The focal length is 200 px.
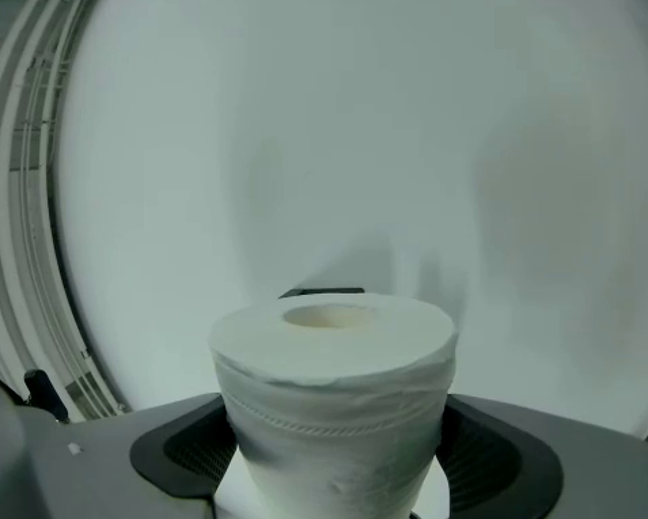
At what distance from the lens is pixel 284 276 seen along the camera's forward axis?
0.782ft

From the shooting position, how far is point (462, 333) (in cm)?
20.2

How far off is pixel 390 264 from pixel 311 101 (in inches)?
7.23

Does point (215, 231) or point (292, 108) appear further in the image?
point (215, 231)

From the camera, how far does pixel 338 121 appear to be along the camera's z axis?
18.3cm

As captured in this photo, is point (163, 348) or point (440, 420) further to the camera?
point (163, 348)

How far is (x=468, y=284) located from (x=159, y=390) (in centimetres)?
69.5

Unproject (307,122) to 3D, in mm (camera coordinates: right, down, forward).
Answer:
(-17, -136, 190)

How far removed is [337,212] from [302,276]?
8.1cm

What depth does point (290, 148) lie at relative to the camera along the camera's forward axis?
201 millimetres

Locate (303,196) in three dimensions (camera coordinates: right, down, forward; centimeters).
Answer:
(-2.1, -6.5, 21.1)

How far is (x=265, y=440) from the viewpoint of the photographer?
0.047 metres

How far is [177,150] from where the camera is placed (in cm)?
23.1

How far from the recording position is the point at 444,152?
0.549 ft

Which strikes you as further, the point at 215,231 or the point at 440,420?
the point at 215,231

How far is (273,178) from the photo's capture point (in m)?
0.213

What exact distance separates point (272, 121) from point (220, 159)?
0.246 feet
